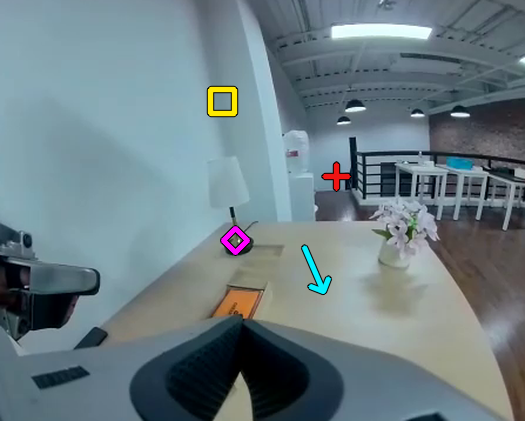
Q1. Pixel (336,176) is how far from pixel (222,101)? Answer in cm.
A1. Roughly 471.9cm in a straight line.

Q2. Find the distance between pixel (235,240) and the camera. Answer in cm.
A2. Pixel (235,240) sits about 73.4cm away.

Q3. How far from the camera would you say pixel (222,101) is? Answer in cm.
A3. I'd say 110.9cm.

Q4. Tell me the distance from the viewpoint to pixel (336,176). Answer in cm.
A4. 512.7cm from the camera.

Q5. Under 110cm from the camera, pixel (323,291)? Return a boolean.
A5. True

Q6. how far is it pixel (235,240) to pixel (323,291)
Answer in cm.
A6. About 41.2cm apart.

